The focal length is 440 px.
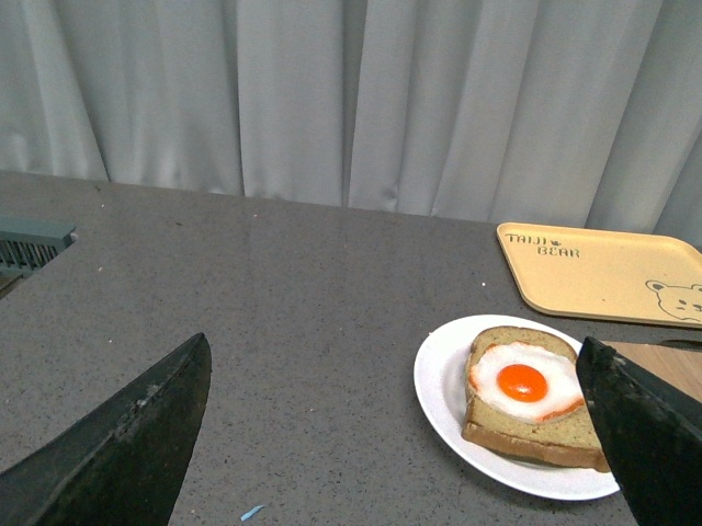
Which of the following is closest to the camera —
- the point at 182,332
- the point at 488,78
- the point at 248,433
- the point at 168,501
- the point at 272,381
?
the point at 168,501

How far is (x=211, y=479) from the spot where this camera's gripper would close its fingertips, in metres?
0.294

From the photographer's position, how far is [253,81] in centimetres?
64.5

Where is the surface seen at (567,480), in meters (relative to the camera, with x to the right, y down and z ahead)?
(0.166, 0.162, 0.332)

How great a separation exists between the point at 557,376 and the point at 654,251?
1.434 feet

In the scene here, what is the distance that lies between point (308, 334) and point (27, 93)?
644 millimetres

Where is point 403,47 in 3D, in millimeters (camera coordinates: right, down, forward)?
(72, -302, 593)

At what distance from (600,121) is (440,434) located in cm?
51.7

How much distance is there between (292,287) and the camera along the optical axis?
1.800 ft

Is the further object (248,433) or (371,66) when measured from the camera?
(371,66)

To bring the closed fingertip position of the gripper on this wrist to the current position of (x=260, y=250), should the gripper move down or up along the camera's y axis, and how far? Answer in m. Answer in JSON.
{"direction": "up", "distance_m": 0.045}

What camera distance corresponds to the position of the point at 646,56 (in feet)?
1.925

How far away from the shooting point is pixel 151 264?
22.52 inches

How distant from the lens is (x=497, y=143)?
645 millimetres

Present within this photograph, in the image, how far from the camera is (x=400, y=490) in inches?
13.20

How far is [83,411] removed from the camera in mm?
376

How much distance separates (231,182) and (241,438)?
0.507 meters

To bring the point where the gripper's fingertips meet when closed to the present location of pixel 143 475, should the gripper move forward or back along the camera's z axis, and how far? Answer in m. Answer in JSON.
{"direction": "back", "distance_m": 0.030}

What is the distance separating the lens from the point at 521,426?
1.156 ft

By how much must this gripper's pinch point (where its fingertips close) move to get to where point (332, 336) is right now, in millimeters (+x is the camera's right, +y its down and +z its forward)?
(-29, 55, 375)

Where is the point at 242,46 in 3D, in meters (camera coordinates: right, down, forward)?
(-0.153, -0.317, 0.619)

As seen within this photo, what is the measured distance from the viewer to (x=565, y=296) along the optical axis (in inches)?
22.25

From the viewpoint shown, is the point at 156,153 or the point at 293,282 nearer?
the point at 293,282

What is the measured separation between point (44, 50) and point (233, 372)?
0.593 meters

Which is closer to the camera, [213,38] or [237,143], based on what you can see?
[213,38]

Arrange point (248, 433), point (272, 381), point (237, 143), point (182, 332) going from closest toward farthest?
point (248, 433), point (272, 381), point (182, 332), point (237, 143)

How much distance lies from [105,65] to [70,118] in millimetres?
113
